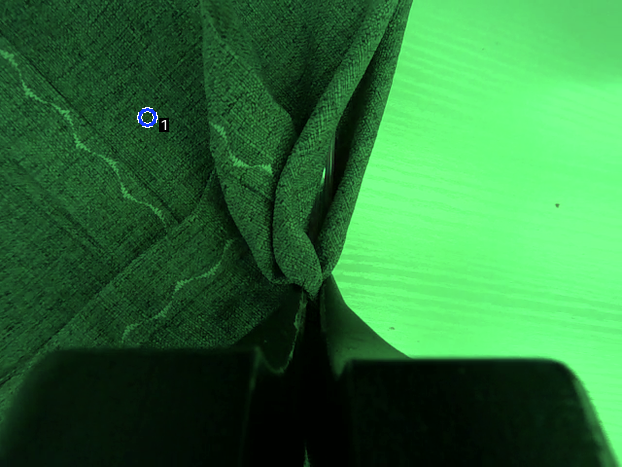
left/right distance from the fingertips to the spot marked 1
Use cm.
left by 6.1
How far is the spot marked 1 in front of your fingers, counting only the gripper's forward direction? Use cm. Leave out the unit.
4.2
